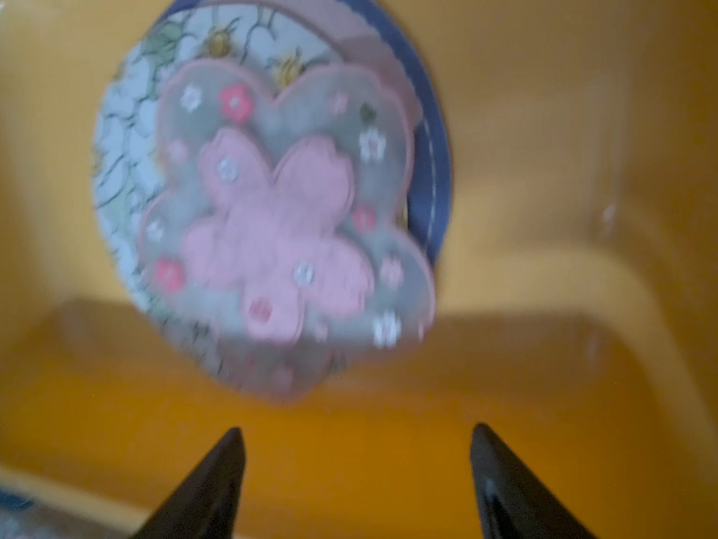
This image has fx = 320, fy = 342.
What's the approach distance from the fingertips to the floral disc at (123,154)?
11.5 cm
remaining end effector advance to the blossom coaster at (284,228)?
8.2 cm
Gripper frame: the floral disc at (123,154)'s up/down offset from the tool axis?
6.1 cm up
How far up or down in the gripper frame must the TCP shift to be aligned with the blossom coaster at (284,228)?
3.4 cm up
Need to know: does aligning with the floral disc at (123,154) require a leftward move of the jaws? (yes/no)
yes
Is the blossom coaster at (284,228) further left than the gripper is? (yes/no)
yes
